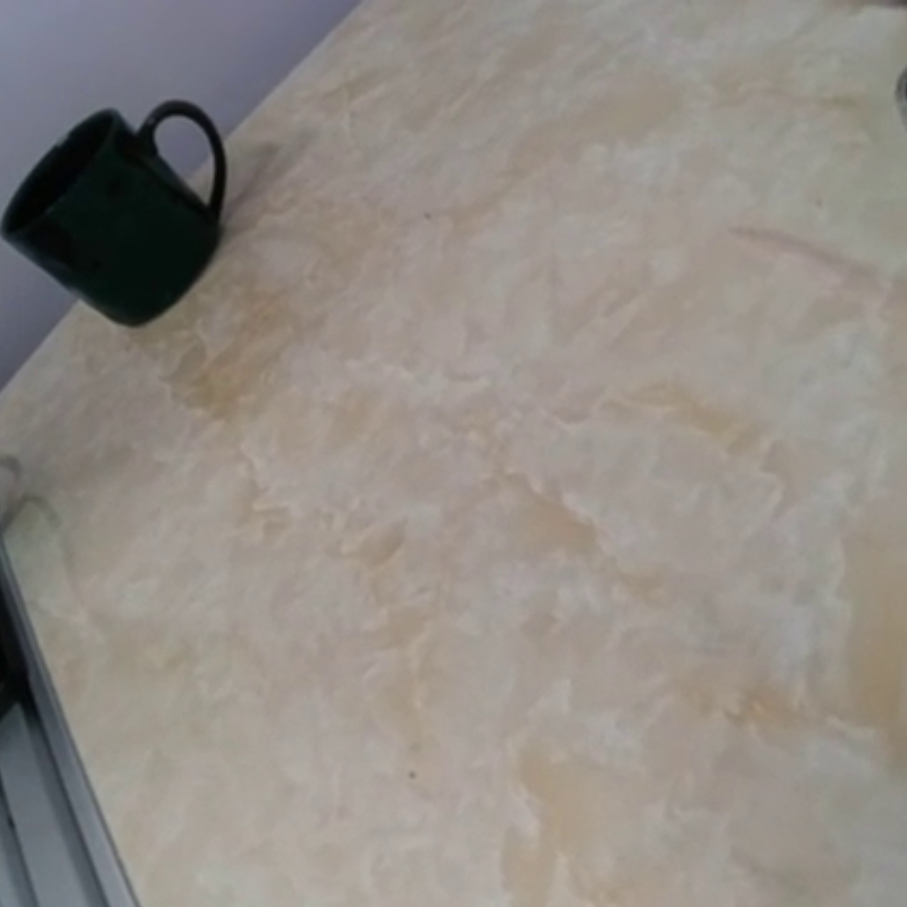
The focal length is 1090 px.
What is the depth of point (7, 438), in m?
0.608
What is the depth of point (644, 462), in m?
0.318
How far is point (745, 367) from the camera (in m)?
0.315
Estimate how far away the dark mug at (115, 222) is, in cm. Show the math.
Physical size ≈ 11.7 cm
Edge pixels: (67, 286), (202, 109)
Size in the image = √((202 - 67)² + (286 - 109)²) = 223 px
Depth = focal length × physical size / size in the image = 1090 × 11.7 / 223 = 57.2 cm
